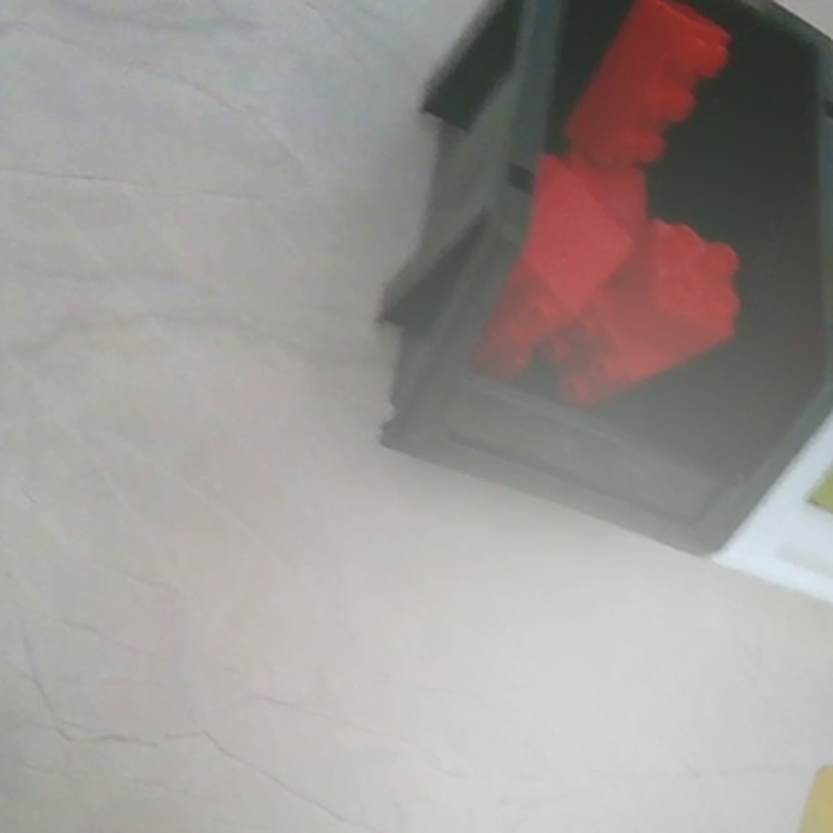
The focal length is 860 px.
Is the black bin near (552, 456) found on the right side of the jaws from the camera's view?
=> yes
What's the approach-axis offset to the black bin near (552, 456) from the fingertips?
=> 16.0 cm
